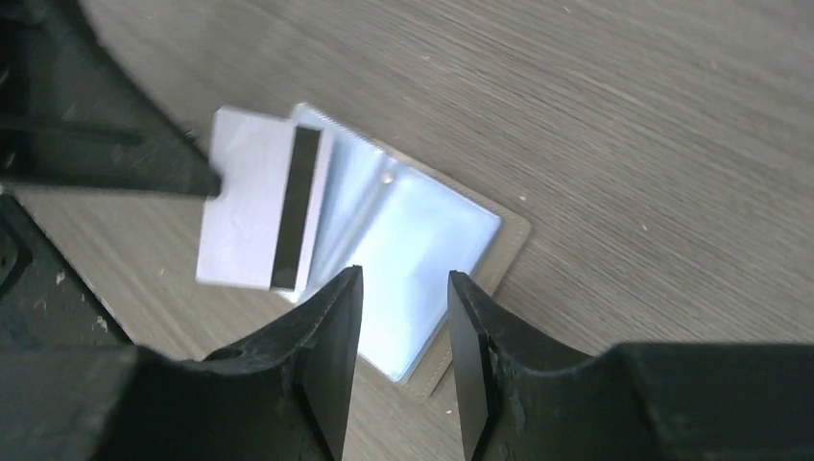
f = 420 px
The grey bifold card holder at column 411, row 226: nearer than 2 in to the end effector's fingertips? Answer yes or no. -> No
